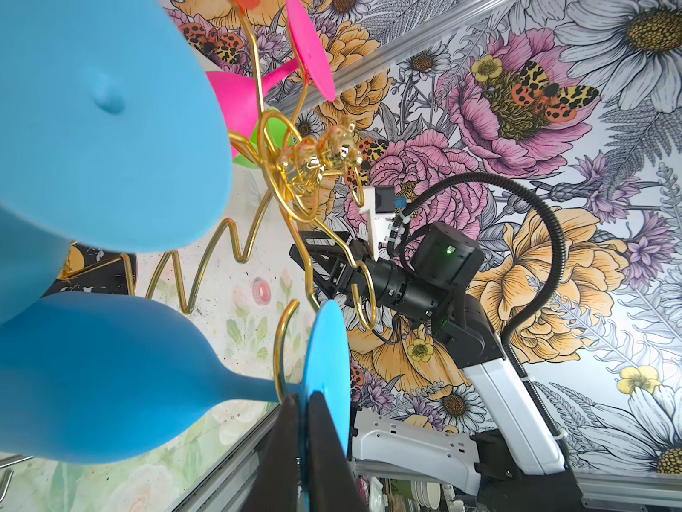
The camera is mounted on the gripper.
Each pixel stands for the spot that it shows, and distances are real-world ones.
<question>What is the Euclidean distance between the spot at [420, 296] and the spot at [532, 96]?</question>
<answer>~23.5 in</answer>
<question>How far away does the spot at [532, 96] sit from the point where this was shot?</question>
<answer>~27.8 in</answer>
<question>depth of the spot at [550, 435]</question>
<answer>~16.9 in</answer>
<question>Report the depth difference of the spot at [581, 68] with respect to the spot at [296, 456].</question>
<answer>~24.0 in</answer>
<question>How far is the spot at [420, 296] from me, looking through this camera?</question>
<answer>~15.5 in</answer>
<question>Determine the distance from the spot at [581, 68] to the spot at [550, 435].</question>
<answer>~27.2 in</answer>
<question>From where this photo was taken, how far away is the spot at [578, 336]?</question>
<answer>~28.0 in</answer>
